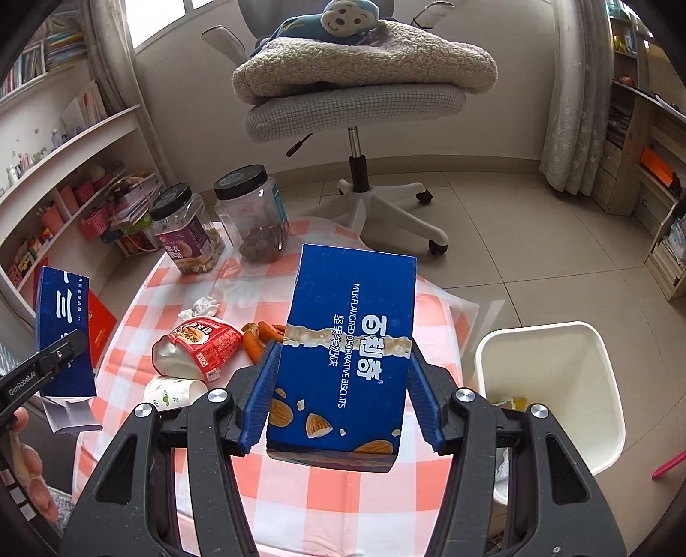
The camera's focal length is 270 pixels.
For the log: distance between the red noodle cup at column 201, row 345 and the blue biscuit box at column 337, row 408? -> ~26.9 cm
Could you tell me whether the blue biscuit box at column 337, row 408 would fit into a gap 9 cm wide? -> Yes.
What is the depth value of the orange-and-white checked cloth? -> That's 19.6 cm.
How far would I have to move to get from the orange-and-white checked cloth at column 329, row 505 to the white bin at column 558, row 366 in a straight line? -> Roughly 39.6 cm.
Could you estimate how far the white bin is from the camera? -> Somewhere near 31.0 cm.
